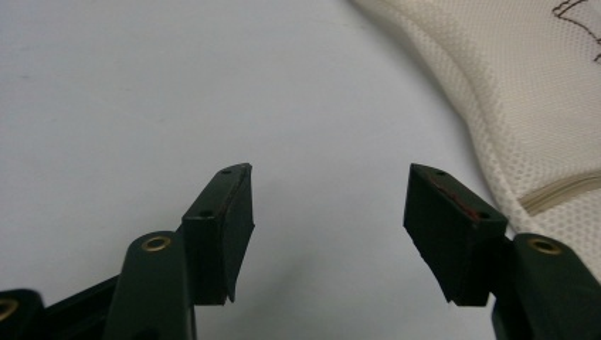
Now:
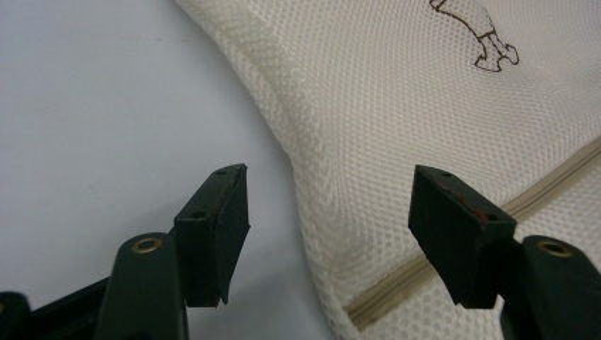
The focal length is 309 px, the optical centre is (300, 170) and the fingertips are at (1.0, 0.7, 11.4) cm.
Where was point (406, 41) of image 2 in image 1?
[533, 39]
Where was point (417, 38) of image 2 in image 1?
[542, 37]
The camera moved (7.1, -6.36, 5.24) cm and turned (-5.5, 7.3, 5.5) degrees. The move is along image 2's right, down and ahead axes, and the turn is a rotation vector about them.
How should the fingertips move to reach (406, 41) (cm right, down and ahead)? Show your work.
In image 1: (533, 39)
Lens distortion: small
With the camera's turn undone = (533, 39) rotated by (5.5, -7.3, -5.5) degrees = (472, -5)
Disparity in x = 472 − 406 = 66 px
Pixels from centre = 472 − 300 = 172 px
Depth = (focal length × move right − pixels from centre × move ahead) / disparity = (309 × 7.1 − 172 × 5.24) / 66 = (2193.9 − 901.28) / 66 = 1292.62 / 66 = 19.6 cm
Right of the camera = (x − centre x) × depth / focal length = (406 − 300) × 19.6 / 309 = 6.7 cm
Down from the camera = (y − centre y) × depth / focal length = (41 − 170) × 19.6 / 309 = -8.2 cm
From the fingertips = (right, down, depth) − fingertips = (6.7, -8.2, 19.6) − (1.0, 0.7, 11.4) = (5.7, -8.9, 8.2) cm
Would the fingertips close on that exact spot? no
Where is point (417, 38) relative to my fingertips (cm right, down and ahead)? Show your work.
In image 1: (542, 37)
Lens distortion: small
With the camera's turn undone = (542, 37) rotated by (5.5, -7.3, -5.5) degrees = (479, -7)
Disparity in x = 479 − 417 = 62 px
Pixels from centre = 479 − 300 = 179 px
Depth = (focal length × move right − pixels from centre × move ahead) / disparity = (309 × 7.1 − 179 × 5.24) / 62 = (2193.9 − 937.96) / 62 = 1255.94 / 62 = 20.3 cm
Right of the camera = (x − centre x) × depth / focal length = (417 − 300) × 20.3 / 309 = 7.7 cm
Down from the camera = (y − centre y) × depth / focal length = (38 − 170) × 20.3 / 309 = -8.7 cm
From the fingertips = (right, down, depth) − fingertips = (7.7, -8.7, 20.3) − (1.0, 0.7, 11.4) = (6.7, -9.4, 8.9) cm
Would the fingertips close on that exact spot? no
